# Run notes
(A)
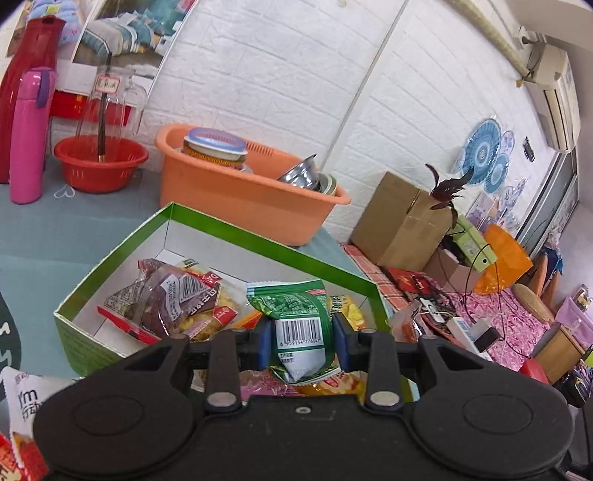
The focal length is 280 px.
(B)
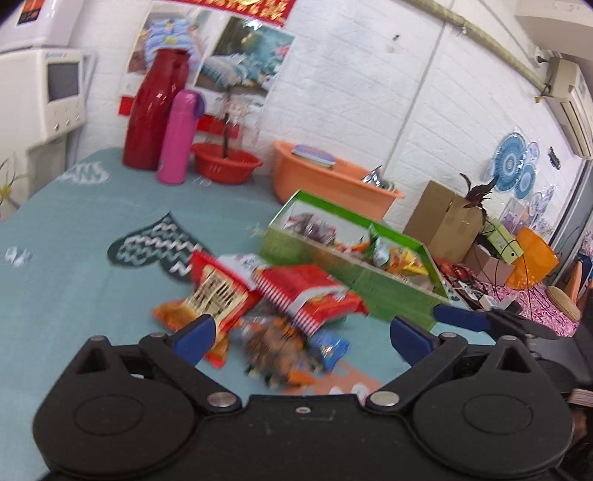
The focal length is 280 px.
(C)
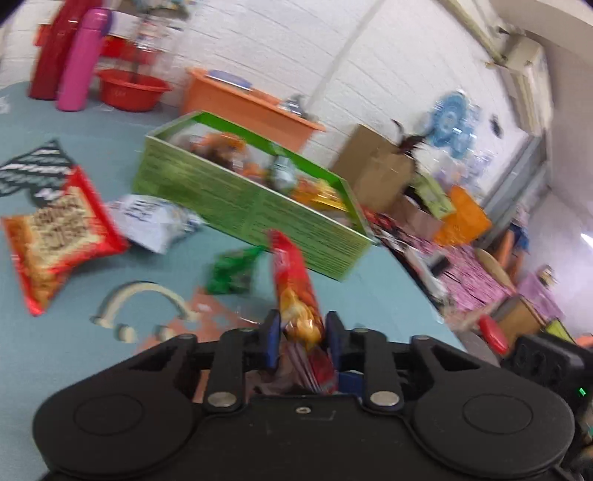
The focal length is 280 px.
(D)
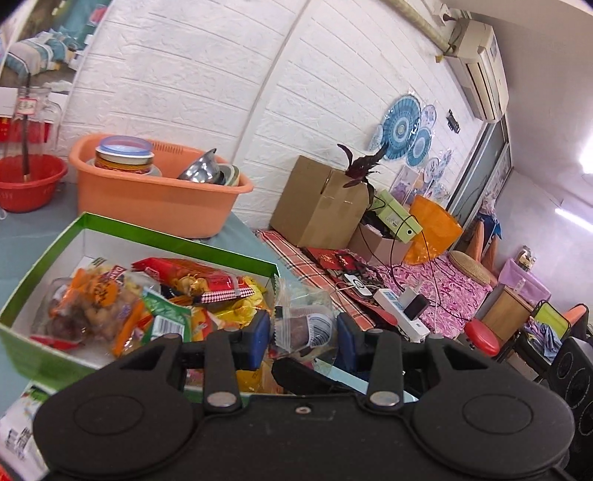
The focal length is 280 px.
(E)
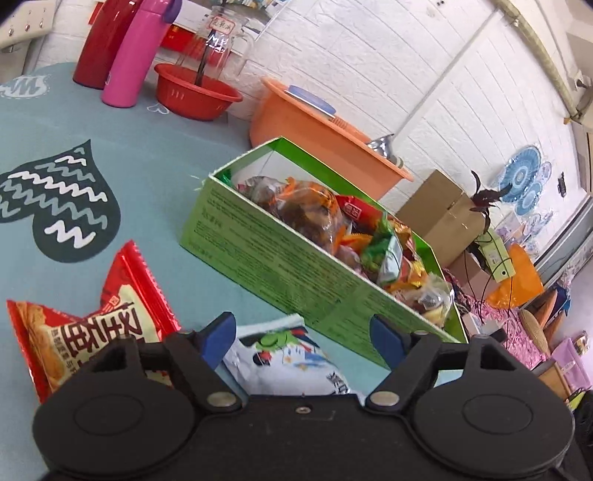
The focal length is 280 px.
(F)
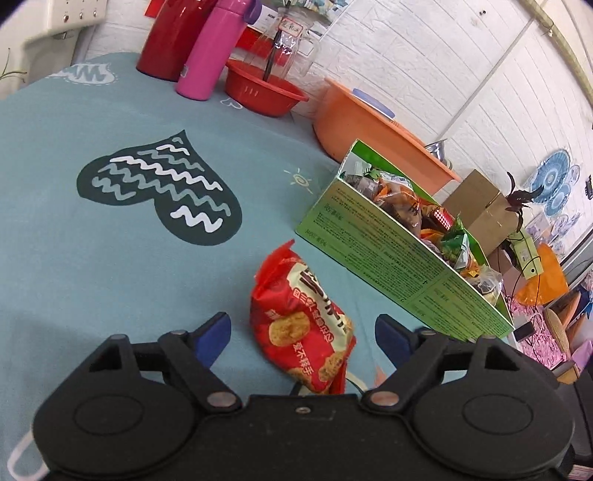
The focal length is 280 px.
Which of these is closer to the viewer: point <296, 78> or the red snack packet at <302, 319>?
red snack packet at <302, 319>
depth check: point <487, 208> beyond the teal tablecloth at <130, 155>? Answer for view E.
yes
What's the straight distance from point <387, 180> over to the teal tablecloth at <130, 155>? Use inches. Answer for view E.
16.2
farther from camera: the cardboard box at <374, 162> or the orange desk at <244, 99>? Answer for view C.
cardboard box
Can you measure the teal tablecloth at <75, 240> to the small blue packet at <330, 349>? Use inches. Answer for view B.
13.7
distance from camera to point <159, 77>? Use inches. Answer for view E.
13.9
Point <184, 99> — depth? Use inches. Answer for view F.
13.7
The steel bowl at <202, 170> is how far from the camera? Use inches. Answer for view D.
15.7
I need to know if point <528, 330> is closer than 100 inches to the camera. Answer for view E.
yes
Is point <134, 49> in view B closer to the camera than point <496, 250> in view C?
yes
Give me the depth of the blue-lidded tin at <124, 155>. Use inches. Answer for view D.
13.5
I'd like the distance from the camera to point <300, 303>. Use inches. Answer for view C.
5.6
